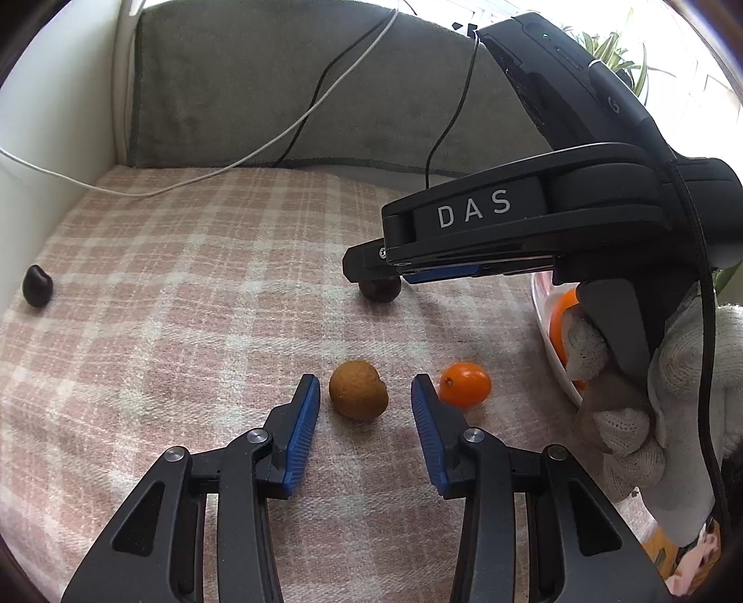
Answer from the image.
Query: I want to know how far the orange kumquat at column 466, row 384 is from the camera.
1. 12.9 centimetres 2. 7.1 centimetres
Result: 1.
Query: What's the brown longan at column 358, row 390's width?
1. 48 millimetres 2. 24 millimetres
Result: 2.
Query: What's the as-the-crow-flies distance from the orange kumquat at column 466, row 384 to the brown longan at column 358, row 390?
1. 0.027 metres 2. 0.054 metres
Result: 2.
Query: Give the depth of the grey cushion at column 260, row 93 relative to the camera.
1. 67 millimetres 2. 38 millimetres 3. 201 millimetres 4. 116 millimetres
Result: 3.
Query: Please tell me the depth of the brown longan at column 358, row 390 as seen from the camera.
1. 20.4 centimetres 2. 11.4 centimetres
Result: 2.
